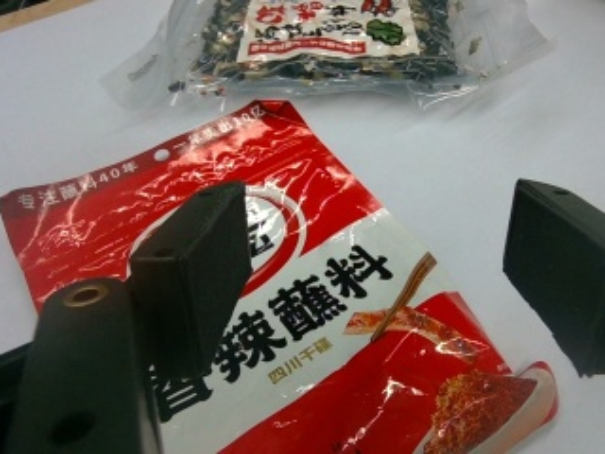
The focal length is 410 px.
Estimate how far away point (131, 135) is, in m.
0.245
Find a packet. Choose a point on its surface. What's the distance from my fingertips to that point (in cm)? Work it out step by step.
Where the fingertips would meet: at (371, 209), depth ≈ 10.8 cm
Packet: at (418, 52), depth ≈ 26.4 cm
Forward = object depth - fingertip depth = 26.4 - 10.8 = 15.6 cm
Right of the fingertips ≈ 3.7 cm
Down from the fingertips ≈ -10.8 cm
Distance = √(forward² + right² + down²) = √(15.6² + 3.7² + (-10.8)²) = 19.3 cm
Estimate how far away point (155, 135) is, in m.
0.245
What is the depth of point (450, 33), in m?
0.286
